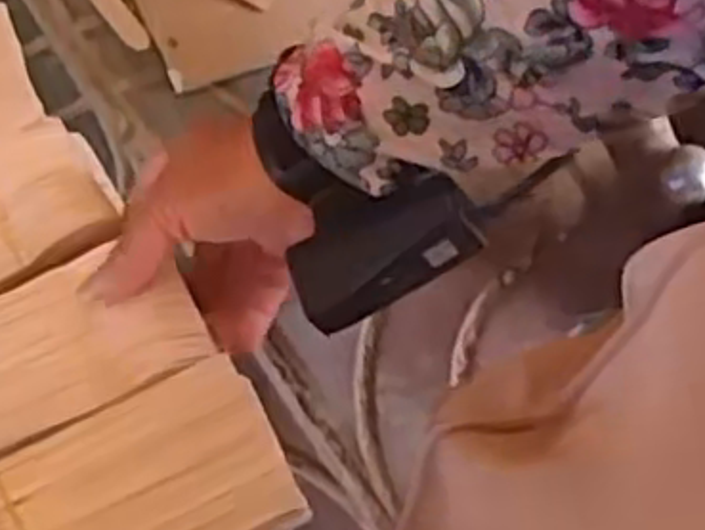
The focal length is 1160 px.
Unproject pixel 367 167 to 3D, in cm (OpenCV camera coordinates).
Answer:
(0.5, -3.5, 42.0)

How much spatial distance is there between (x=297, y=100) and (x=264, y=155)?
30 mm

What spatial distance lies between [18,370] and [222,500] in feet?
0.38

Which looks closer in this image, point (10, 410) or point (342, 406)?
point (10, 410)

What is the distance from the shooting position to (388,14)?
0.40 meters

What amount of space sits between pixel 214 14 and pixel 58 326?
27.5 cm

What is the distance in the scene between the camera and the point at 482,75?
38.9 centimetres

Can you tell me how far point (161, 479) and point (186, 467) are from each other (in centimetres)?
1.1

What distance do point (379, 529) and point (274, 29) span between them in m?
0.31

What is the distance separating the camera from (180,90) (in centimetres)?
69.9

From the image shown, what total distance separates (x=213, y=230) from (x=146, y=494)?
0.362ft

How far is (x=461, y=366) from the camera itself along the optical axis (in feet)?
2.08

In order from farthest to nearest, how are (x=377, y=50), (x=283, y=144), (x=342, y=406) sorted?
(x=342, y=406) > (x=283, y=144) > (x=377, y=50)

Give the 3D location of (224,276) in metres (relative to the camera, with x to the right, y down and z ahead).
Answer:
(-0.060, 0.005, 0.542)

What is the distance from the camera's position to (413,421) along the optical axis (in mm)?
608

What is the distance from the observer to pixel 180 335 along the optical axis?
1.645 ft

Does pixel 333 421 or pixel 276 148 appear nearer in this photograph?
pixel 276 148

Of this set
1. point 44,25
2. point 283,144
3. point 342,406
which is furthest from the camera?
point 44,25

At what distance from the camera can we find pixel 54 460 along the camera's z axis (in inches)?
18.32

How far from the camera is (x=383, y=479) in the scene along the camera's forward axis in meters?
0.59

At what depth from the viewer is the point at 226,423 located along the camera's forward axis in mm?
478

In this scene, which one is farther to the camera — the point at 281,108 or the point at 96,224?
the point at 96,224

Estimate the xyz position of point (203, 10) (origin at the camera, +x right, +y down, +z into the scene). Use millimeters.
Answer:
(-91, -154, 714)
